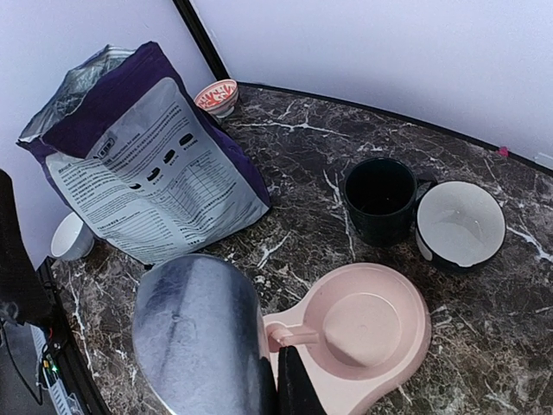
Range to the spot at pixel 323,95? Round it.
roughly 63 centimetres
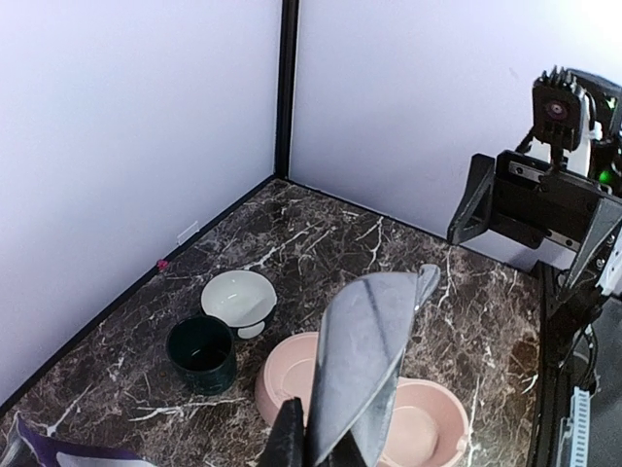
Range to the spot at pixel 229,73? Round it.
roughly 60 centimetres
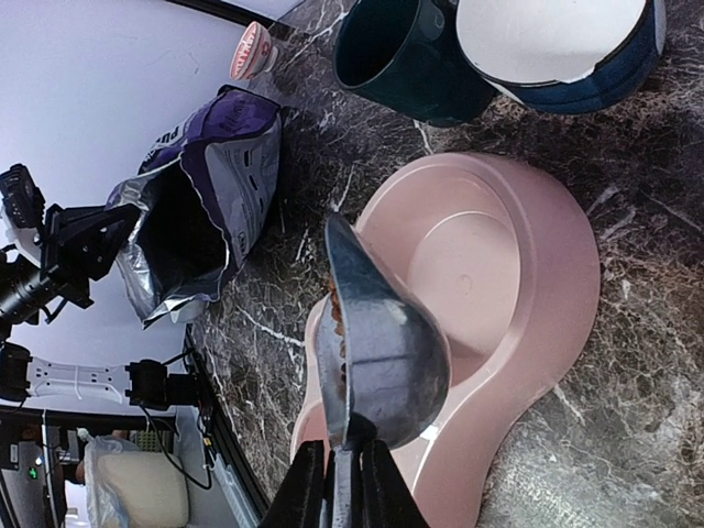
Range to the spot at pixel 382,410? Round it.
roughly 9 centimetres
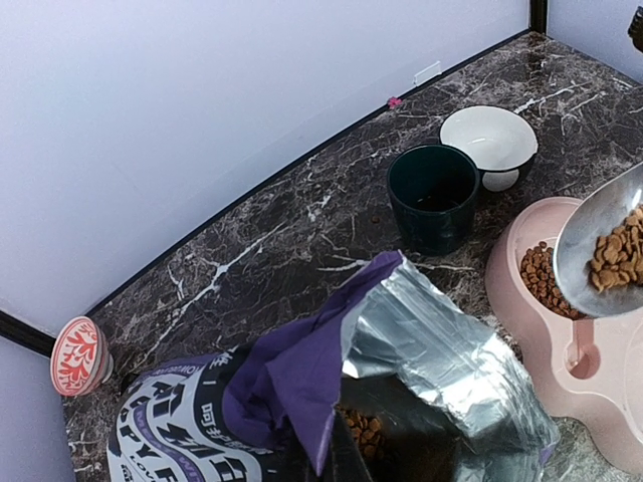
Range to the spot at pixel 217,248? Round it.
roughly 46 centimetres
